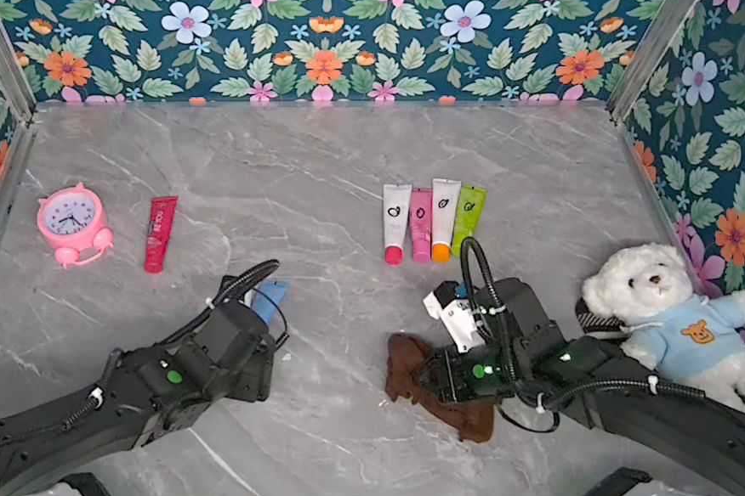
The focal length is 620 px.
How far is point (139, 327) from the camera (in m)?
0.937
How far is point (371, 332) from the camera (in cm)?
93.2
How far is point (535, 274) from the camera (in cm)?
99.0
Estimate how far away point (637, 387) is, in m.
0.560
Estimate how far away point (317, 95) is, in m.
1.243
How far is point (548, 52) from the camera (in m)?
1.167
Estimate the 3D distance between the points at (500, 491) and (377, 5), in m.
0.766
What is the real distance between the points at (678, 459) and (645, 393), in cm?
5.5
